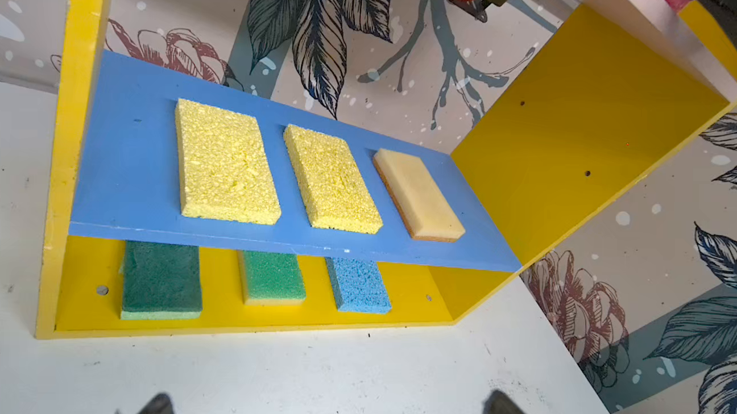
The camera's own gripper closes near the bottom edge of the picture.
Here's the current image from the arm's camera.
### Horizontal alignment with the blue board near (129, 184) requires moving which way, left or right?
left

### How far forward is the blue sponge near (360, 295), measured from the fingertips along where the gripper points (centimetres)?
32

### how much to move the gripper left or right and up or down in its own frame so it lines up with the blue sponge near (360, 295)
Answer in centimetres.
4 to the right and 24 down

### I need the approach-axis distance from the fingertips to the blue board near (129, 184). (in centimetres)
19

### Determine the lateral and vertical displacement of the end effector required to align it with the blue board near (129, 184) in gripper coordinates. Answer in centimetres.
14 to the left and 3 down

